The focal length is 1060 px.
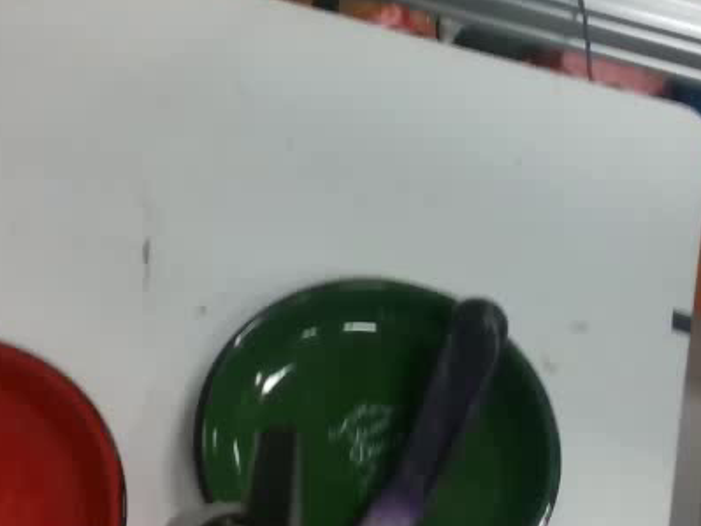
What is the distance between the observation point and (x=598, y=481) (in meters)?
0.66

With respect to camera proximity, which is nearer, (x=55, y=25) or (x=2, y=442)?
(x=2, y=442)

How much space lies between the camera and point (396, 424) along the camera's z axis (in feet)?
2.18

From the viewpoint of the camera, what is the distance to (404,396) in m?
0.68

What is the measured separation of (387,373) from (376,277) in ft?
0.24

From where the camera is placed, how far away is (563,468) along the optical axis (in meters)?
0.66

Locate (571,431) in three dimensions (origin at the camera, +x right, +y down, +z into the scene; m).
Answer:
(0.141, 0.108, 0.678)

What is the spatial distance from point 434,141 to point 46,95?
29.2 cm

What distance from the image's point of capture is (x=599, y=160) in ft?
2.65

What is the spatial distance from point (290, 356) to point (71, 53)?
317mm

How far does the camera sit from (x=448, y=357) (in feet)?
2.14

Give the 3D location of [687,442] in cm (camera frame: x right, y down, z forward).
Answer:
(49.8, 26.5, 157.8)

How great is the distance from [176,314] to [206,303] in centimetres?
2.1

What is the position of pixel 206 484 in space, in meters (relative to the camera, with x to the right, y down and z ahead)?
(-0.083, 0.128, 0.613)

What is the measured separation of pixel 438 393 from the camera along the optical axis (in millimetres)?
647

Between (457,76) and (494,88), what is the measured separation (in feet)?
0.10

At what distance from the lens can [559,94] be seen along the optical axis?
842mm

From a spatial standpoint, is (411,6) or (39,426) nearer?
(39,426)

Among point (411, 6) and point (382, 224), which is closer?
point (382, 224)

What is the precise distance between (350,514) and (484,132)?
1.073 ft

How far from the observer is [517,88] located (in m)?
0.84
